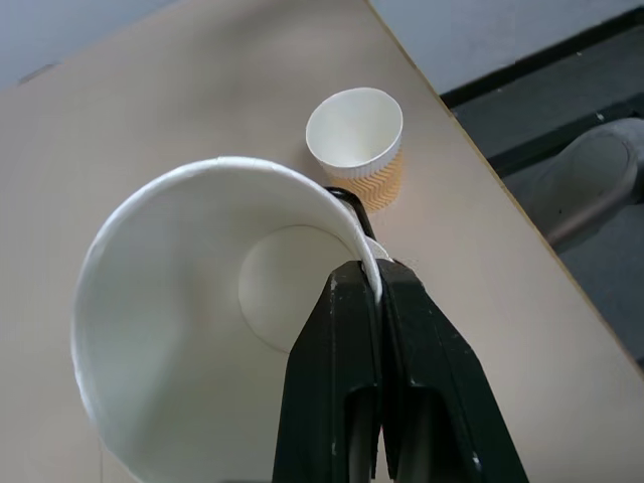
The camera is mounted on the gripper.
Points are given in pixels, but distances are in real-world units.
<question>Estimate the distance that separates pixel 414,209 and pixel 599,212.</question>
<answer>26.1 cm</answer>
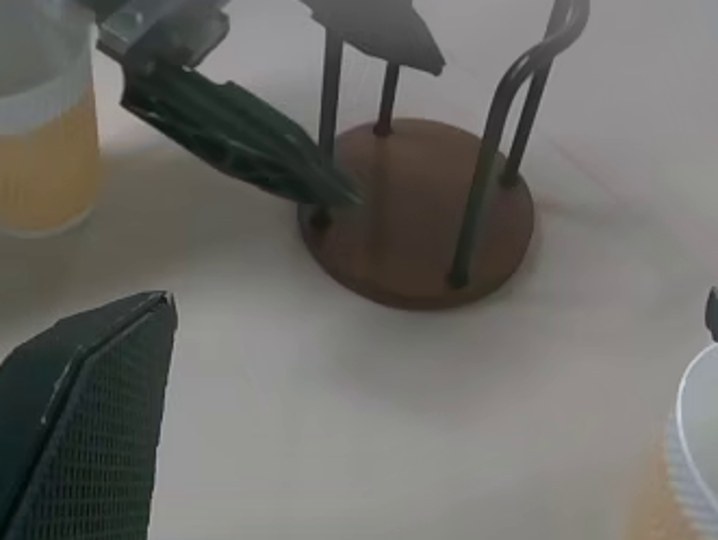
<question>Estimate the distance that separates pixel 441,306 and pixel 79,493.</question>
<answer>29.0 cm</answer>
